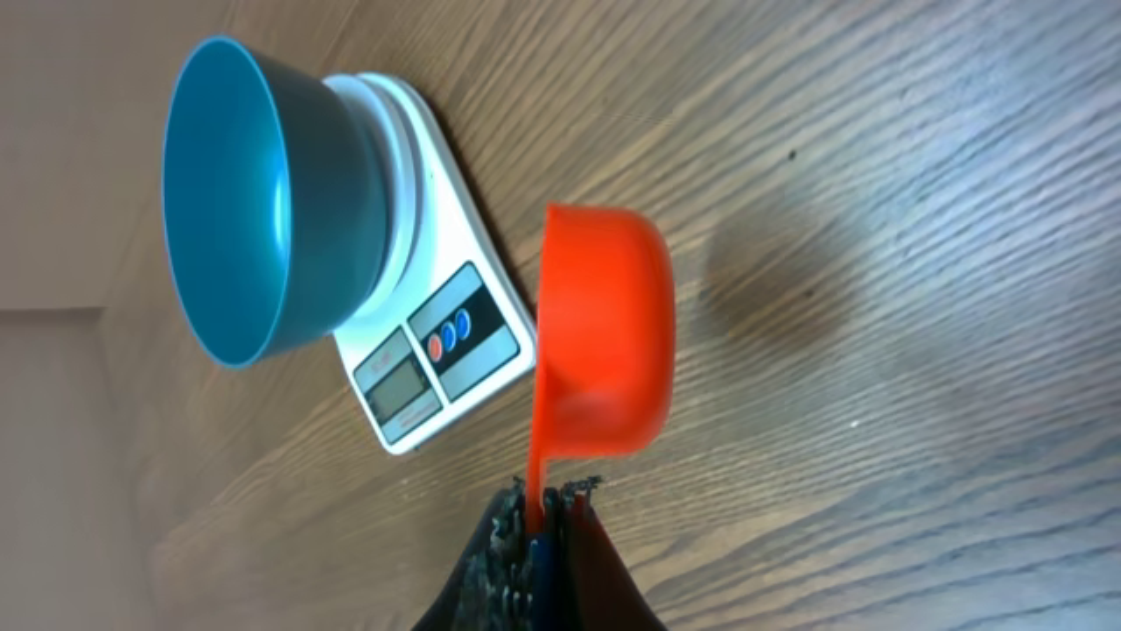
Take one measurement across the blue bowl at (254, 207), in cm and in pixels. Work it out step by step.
Real span ≈ 13.4 cm
Opposite edges: (265, 58), (284, 349)
Span in pixels = √((284 − 265)² + (349 − 58)²) = 292 px
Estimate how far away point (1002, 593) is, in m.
0.18
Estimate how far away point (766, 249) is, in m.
0.22
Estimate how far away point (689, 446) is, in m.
0.24
